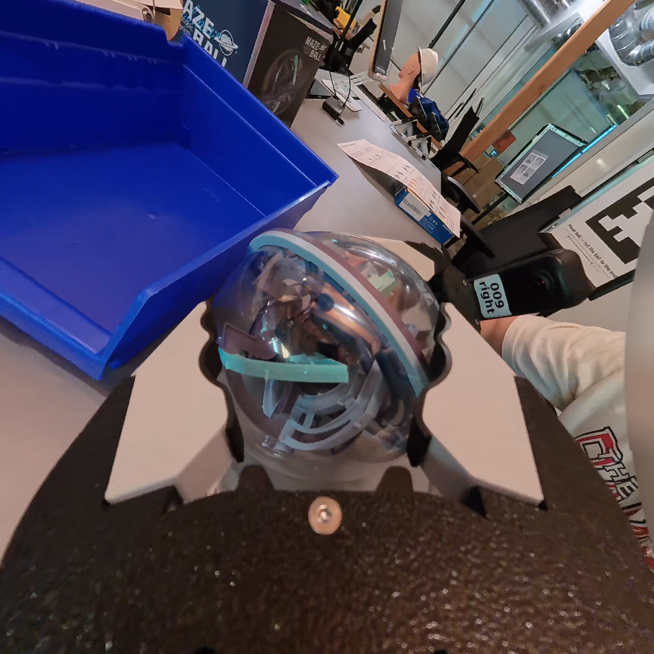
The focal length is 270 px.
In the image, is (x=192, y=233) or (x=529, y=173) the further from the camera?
(x=529, y=173)

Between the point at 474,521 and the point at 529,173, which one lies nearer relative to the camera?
the point at 474,521

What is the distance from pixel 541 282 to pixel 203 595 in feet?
0.878

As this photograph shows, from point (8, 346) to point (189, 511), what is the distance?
0.196 metres

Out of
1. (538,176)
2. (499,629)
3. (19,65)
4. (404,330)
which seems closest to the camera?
(499,629)

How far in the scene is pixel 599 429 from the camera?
359mm

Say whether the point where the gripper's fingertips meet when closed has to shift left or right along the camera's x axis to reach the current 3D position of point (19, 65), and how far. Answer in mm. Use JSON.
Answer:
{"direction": "left", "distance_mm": 218}

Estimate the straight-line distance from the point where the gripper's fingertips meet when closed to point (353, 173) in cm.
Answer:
66.0

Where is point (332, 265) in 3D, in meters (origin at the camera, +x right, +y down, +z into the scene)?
(0.003, -0.026, 0.116)

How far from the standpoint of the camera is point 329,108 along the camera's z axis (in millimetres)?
859

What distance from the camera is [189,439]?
0.220ft

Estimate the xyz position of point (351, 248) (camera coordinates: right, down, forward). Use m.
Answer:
(0.013, -0.040, 0.141)

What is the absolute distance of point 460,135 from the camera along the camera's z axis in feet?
9.189

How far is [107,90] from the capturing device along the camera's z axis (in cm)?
25.2

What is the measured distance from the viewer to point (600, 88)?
4685 millimetres

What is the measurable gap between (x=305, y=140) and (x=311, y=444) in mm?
687

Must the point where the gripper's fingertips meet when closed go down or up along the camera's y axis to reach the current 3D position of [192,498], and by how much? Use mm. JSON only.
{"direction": "down", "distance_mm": 53}

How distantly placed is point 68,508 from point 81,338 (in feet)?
0.383

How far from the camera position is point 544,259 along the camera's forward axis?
20.9 centimetres

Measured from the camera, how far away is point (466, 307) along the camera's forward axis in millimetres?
259

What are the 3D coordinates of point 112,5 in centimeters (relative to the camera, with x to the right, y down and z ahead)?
(-17.6, -26.4, 22.5)

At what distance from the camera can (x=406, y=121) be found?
4.730 ft

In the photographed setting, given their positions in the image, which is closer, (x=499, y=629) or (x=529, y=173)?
(x=499, y=629)

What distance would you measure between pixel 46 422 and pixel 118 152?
0.274 m

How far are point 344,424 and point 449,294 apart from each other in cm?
17.5

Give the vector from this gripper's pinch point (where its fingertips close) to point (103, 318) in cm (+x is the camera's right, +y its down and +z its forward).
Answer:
(-15.9, 0.8, 4.2)

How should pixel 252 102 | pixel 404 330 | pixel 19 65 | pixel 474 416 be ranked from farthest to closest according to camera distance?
pixel 252 102 → pixel 19 65 → pixel 404 330 → pixel 474 416
